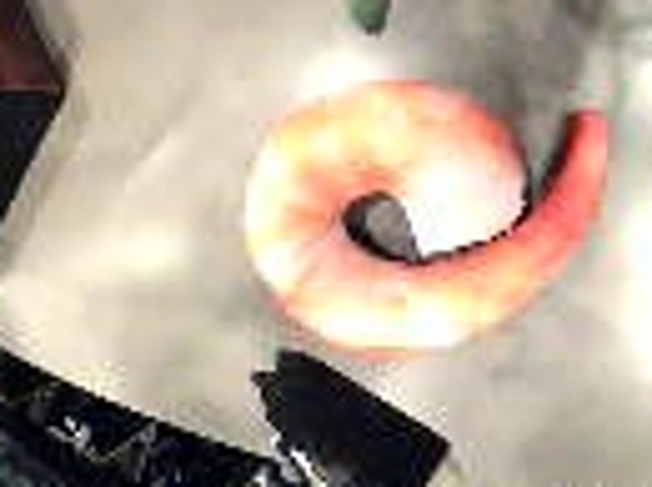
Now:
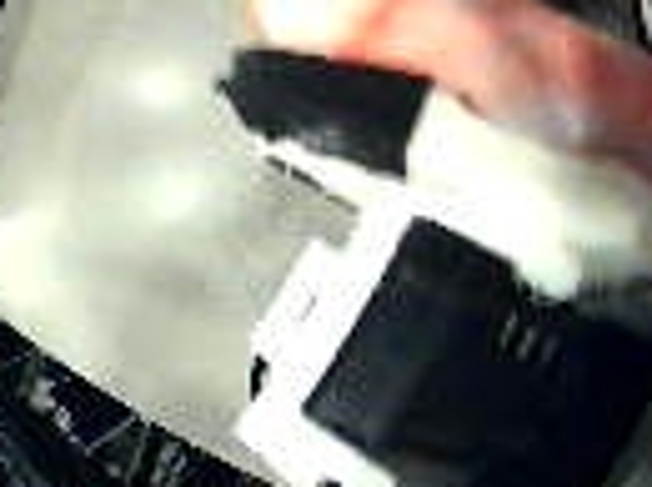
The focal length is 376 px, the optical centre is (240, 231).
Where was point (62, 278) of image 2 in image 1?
[94, 325]
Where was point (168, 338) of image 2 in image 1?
[177, 360]
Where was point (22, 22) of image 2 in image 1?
[67, 140]
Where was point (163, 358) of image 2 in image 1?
[172, 375]
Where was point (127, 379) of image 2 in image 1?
[144, 394]
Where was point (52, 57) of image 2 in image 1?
[95, 178]
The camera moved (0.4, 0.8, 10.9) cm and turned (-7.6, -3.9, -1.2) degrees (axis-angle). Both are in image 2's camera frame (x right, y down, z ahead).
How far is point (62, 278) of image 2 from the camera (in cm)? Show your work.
Match in image 1: (94, 325)
Lens distortion: too large to triangulate
Depth by eye ~ 22.4 cm
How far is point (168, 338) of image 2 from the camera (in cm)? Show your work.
Match in image 1: (177, 360)
Lens distortion: small
Without the rotation = (177, 360) rotated by (7.6, 3.9, 1.2) degrees = (203, 304)
Parallax in x = 203 - 168 = 35 px
Pixels from centre = 203 - 240 = -37 px
Depth = (focal length * move right - pixels from centre * move ahead) / parallax = (376 * 0.4 - (-37) * 10.9) / 35 = (150.4 - (-403.3)) / 35 = 553.7 / 35 = 15.8 cm
